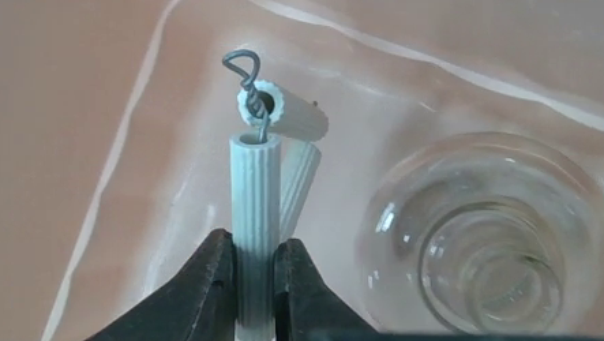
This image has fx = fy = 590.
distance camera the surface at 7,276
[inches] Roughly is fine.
~7 in

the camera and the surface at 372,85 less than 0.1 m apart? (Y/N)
N

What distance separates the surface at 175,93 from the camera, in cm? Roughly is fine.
~22 cm

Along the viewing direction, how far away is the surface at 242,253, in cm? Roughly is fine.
~13 cm

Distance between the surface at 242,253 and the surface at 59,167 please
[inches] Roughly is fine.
~3 in

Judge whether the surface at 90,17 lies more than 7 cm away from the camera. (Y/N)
Y

